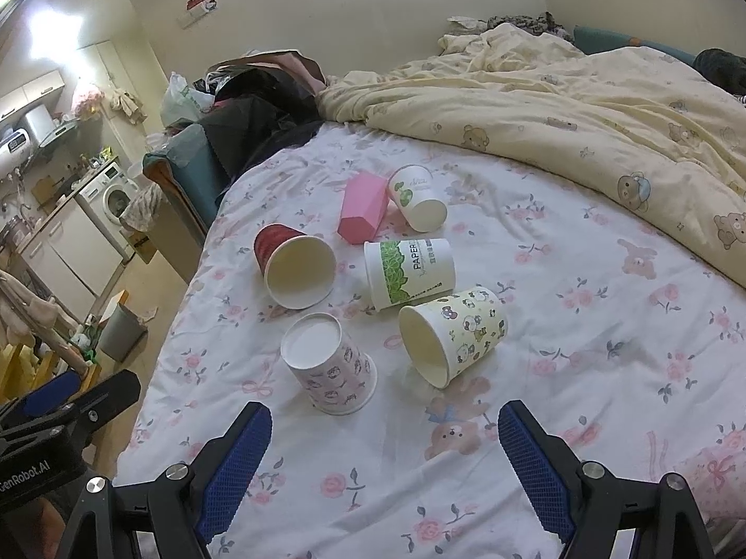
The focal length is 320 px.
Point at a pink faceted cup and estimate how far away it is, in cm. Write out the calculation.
Position in the image: (362, 209)
Edge pixels: (342, 203), (385, 215)
Size in the image = √((385 - 342)² + (215 - 203)²) = 45 px
Physical size ≈ 6.0 cm
Distance = focal length × physical size / size in the image = 320 × 6.0 / 45 = 42.7 cm
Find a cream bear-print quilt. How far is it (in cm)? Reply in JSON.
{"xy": [581, 111], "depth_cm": 41.0}
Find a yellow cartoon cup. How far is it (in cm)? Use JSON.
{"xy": [453, 337], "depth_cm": 22.9}
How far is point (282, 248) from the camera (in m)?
0.32
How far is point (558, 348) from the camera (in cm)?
25.4
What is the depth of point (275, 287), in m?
0.34
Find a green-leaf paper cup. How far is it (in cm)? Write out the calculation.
Position in the image: (408, 274)
Edge pixels: (367, 277), (454, 263)
Size in the image = √((454 - 367)² + (277 - 263)²) = 88 px
Physical size ≈ 8.3 cm
Distance = focal length × physical size / size in the image = 320 × 8.3 / 88 = 30.2 cm
